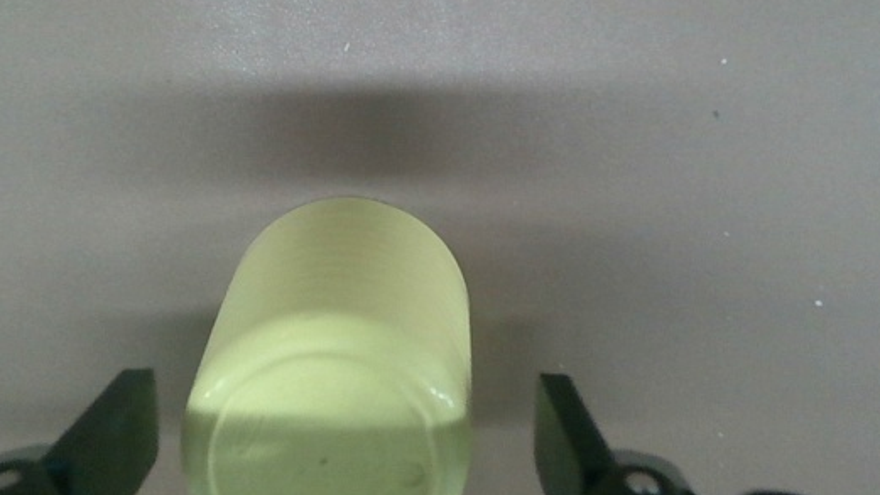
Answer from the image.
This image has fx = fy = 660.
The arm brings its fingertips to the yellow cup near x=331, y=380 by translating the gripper 0.2 centimetres to the left, 2.2 centimetres up and 3.9 centimetres back.
